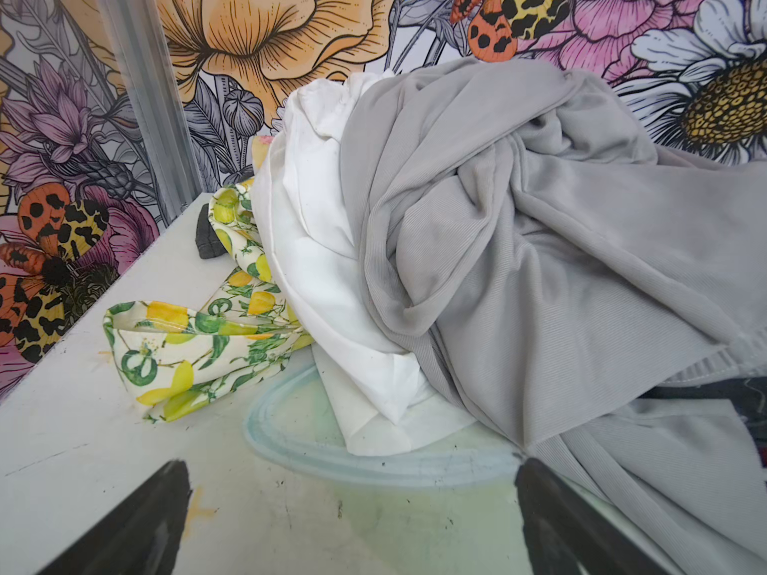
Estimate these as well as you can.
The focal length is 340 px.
Q: To slide the lemon-print cloth located at (x=187, y=355) away from the centre of the photo, which side of it should I push, left or right?
A: right
Q: Which way should the gripper drift, left or right, to steer clear of the grey garment located at (x=704, y=514)?
A: left
Q: Splitting the image down the middle, would the left piece hold more or less of the lemon-print cloth located at (x=187, y=355) than the right piece?
A: more
